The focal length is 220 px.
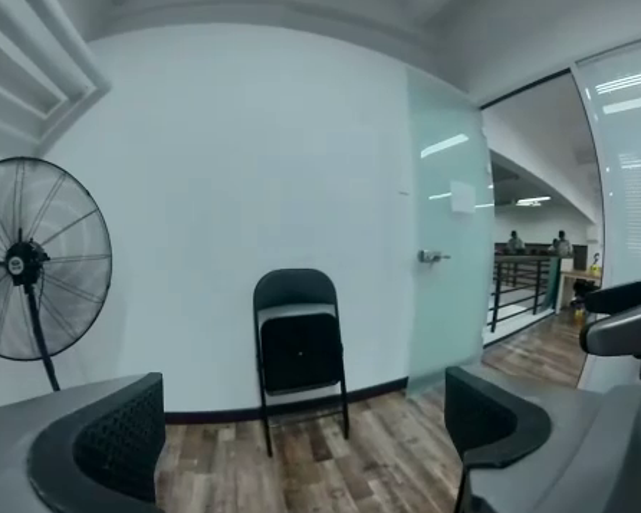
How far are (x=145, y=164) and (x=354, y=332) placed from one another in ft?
4.94

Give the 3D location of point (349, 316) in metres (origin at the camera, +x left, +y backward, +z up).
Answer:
(-0.180, -1.275, -0.364)

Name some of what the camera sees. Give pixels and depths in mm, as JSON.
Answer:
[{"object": "chair", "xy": [299, 347], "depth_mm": 1052}]

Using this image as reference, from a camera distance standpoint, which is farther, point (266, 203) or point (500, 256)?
point (500, 256)

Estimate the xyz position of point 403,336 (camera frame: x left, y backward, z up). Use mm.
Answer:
(-585, -1422, -560)

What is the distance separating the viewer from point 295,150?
1.13 m

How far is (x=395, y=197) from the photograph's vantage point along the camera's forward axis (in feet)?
4.41

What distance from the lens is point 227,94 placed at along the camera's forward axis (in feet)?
3.23

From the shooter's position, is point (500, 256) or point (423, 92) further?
point (500, 256)

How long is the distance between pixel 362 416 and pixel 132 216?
176.4 centimetres

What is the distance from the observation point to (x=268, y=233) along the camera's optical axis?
3.615 feet

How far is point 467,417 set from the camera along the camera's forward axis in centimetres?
7.5

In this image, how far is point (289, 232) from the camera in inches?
44.83

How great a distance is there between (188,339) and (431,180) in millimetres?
1747

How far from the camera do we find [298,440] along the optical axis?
971mm

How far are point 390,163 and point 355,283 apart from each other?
2.626 feet

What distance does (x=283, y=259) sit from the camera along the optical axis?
1.14m

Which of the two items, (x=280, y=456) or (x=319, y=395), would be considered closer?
(x=280, y=456)
